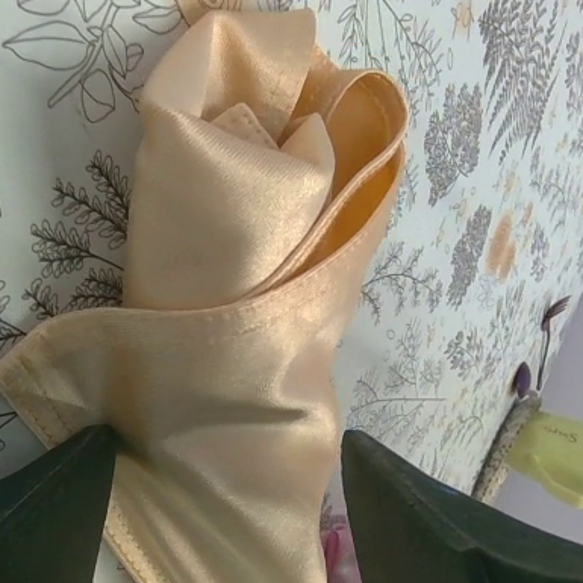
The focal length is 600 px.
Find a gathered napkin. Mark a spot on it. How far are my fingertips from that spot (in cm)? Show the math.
Where the fingertips would meet: at (223, 441), depth ≈ 14.9 cm
Gathered napkin: at (273, 155), depth ≈ 11.9 cm
Ahead = object depth - fingertip depth = 11.9 - 14.9 = -3.0 cm
Right of the fingertips ≈ 1.0 cm
Down from the fingertips ≈ -6.1 cm
Straight-line distance = √(ahead² + right² + down²) = √((-3.0)² + 1.0² + (-6.1)²) = 6.9 cm
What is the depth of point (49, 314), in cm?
12.7
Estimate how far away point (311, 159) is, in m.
0.125
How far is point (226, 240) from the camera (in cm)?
11.9
